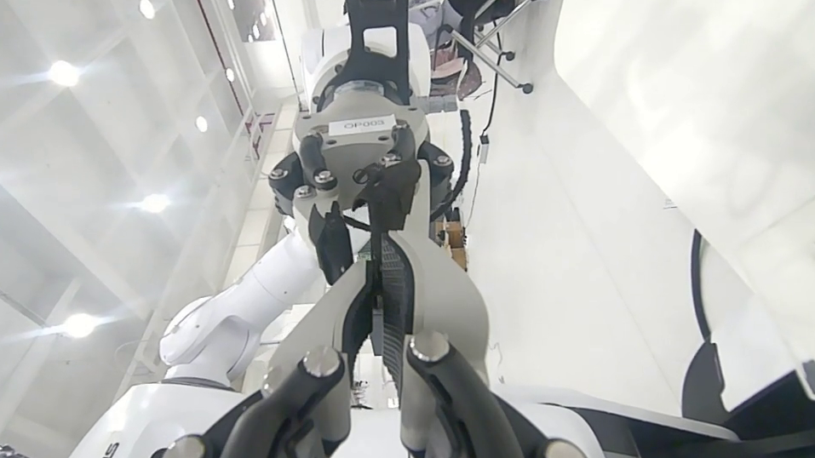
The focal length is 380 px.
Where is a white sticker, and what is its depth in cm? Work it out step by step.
Location: (357, 125)
Edge pixels: (329, 129), (395, 123)
Size in the image = sqrt((395 - 329)^2 + (129 - 123)^2) = 66 px
Physical size ≈ 3.4 cm
Depth = focal length * physical size / size in the image = 380 * 3.4 / 66 = 19.6 cm
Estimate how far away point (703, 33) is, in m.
0.304
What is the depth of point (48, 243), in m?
3.913
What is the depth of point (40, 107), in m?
3.745
